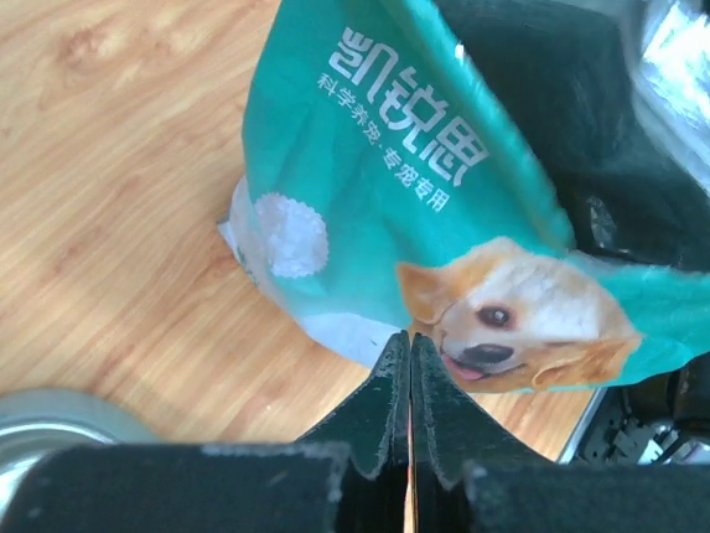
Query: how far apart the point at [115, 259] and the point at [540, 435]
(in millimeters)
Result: About 412 millimeters.
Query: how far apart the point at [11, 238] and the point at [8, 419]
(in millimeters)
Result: About 133 millimeters.
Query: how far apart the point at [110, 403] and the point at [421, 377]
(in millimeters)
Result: About 351 millimeters.
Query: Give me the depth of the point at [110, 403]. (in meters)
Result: I'd say 0.398 meters.
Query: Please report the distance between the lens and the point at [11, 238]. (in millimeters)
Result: Somewhere near 405 millimeters.
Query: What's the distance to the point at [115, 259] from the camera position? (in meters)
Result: It's 0.423 meters away.
